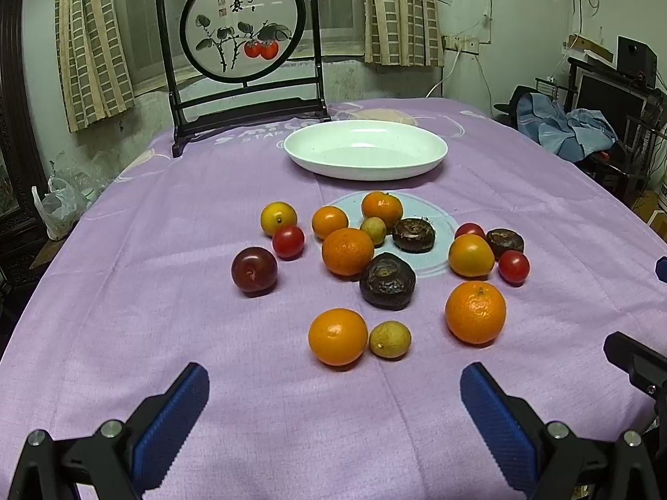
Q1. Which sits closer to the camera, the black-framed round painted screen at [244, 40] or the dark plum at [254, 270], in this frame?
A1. the dark plum

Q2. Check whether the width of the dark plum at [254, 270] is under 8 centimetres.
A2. yes

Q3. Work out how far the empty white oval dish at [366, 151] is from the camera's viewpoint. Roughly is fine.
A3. 48 centimetres

